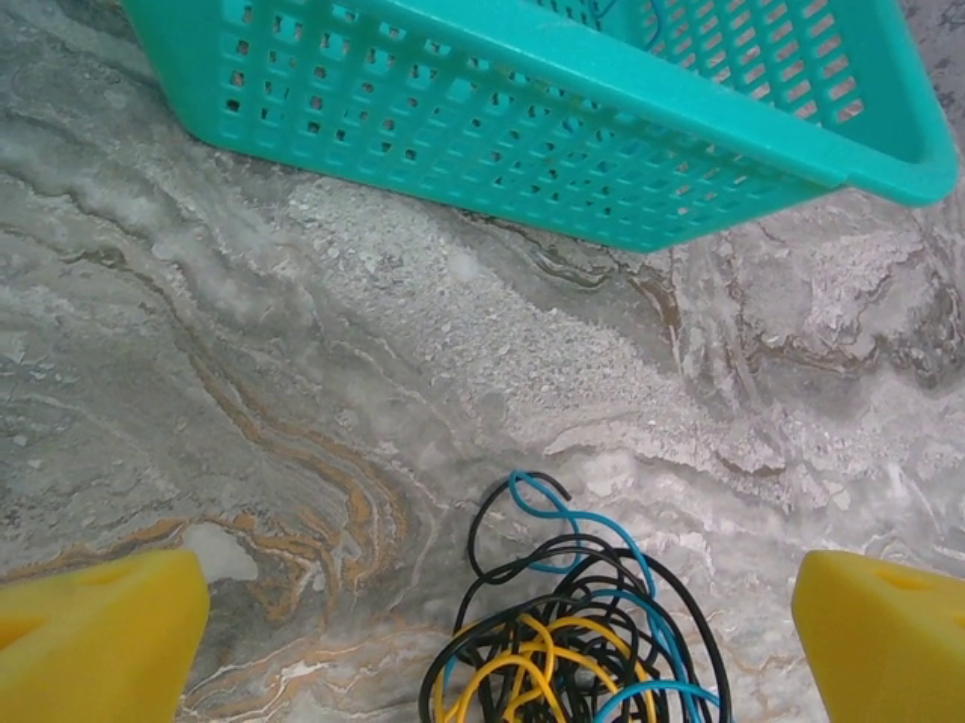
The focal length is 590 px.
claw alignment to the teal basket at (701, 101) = 46 millimetres to the right / 68 millimetres up.
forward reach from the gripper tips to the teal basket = 78 millimetres.
